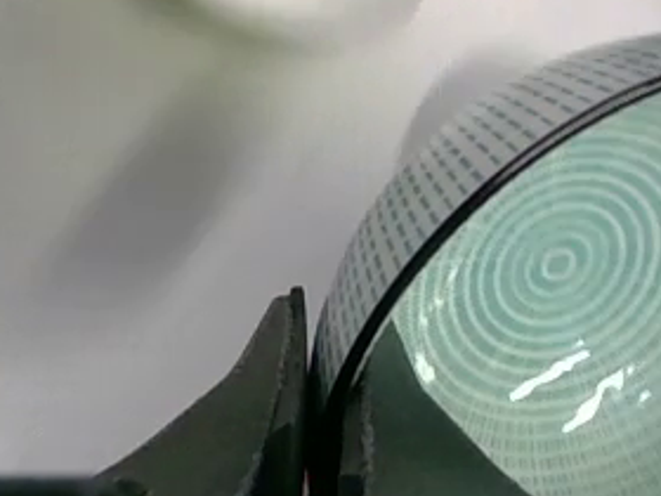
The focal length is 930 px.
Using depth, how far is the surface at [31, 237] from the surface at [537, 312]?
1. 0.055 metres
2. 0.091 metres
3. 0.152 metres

3. 0.152 metres

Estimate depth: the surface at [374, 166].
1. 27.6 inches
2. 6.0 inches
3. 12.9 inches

3. 12.9 inches

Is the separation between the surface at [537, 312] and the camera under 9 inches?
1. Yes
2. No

1. Yes

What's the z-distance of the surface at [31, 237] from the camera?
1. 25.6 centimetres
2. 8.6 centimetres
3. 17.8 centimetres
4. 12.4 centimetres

1. 25.6 centimetres

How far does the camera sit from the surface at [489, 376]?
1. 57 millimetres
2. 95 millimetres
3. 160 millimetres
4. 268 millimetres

3. 160 millimetres

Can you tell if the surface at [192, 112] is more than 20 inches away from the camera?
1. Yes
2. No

2. No

